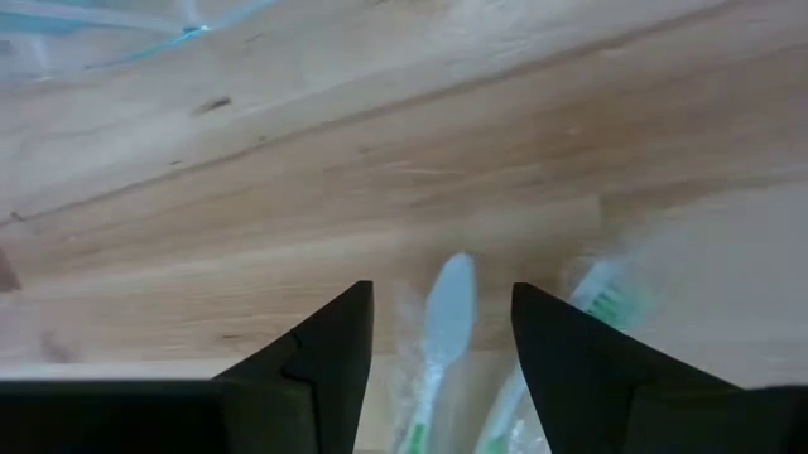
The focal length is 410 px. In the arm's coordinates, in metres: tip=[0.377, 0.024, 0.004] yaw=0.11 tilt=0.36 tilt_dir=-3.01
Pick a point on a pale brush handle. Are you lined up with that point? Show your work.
Pale brush handle: at (445, 314)
Spot straight below the gripper: (456, 274)
Offset right in the image ≈ -0.003 m
Offset up in the image ≈ -0.015 m
Image right, in the arm's axes = (cos(yaw), sin(yaw)) = (cos(0.11), sin(0.11)) = (0.994, 0.110)
Image up, in the arm's axes = (-sin(yaw), cos(yaw)) = (-0.110, 0.994)
Move = offset right · image right + offset up · image up = -0.003 · (0.994, 0.110) + (-0.015) · (-0.110, 0.994) = (-0.001, -0.015) m
Goal = tip + move = (0.377, 0.024) + (-0.001, -0.015) = (0.376, 0.009) m
Length of the move = √((-0.001)² + (-0.015)²) = 0.015 m
Lined up (within 0.02 m)? 0.015 < 0.02, so yes
